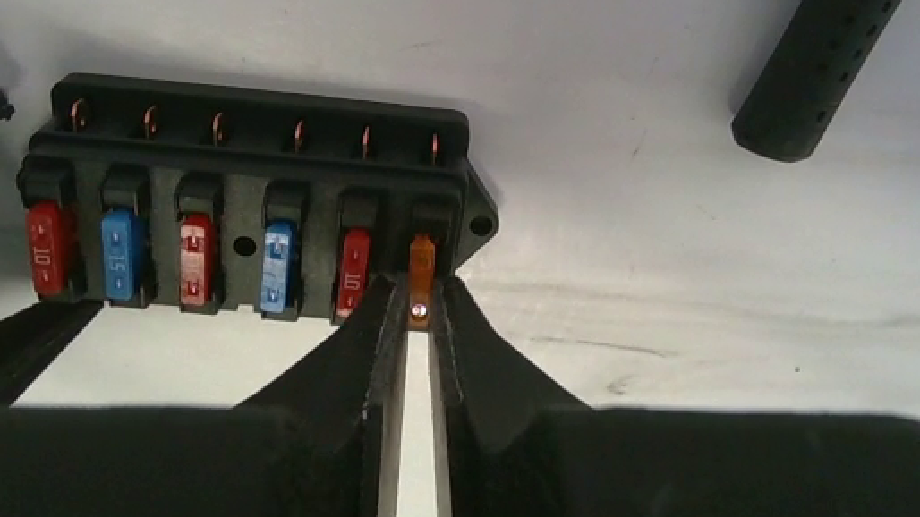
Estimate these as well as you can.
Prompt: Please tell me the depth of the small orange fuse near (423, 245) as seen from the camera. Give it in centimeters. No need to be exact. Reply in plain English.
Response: Relative to the camera, the small orange fuse near (423, 245) sits at a depth of 15 centimeters.

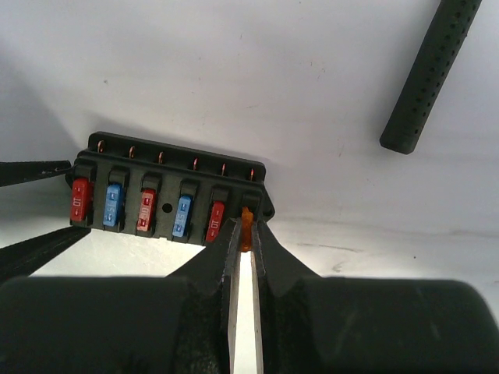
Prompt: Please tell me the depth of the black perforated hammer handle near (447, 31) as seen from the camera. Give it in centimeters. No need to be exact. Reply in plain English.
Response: Relative to the camera, the black perforated hammer handle near (447, 31) sits at a depth of 15 centimeters.

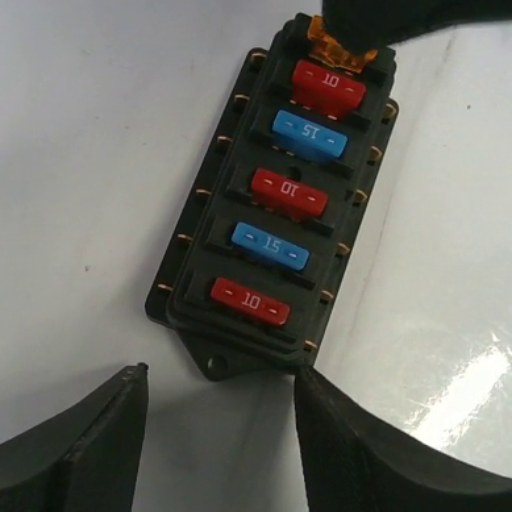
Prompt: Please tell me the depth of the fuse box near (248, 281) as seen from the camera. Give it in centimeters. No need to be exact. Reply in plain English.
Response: Relative to the camera, the fuse box near (248, 281) sits at a depth of 14 centimeters.

